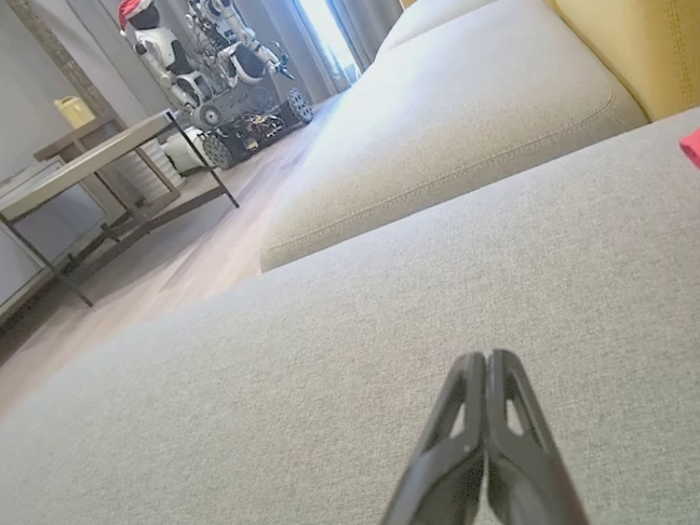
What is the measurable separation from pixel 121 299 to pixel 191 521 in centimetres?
217.2

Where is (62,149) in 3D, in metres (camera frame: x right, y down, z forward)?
(-1.403, -0.547, 3.120)

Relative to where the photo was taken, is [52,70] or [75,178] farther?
[52,70]

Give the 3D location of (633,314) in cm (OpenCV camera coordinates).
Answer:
(13.9, 2.4, 24.0)

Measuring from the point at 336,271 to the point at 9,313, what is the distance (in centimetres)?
249.0

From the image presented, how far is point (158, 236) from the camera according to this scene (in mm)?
2938

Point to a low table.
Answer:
[104,163]

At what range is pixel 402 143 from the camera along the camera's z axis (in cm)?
77.6

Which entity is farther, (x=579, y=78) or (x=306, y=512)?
(x=579, y=78)

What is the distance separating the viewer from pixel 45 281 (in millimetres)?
2853

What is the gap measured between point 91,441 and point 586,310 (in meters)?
0.390

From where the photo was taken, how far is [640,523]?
168mm

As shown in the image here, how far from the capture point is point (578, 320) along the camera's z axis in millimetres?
258

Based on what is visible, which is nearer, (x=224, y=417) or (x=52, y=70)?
(x=224, y=417)

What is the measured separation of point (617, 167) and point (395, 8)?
12.158ft

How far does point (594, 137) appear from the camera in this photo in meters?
0.617

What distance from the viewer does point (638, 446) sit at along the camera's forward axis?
18.8 cm

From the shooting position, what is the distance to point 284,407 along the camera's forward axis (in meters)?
0.339
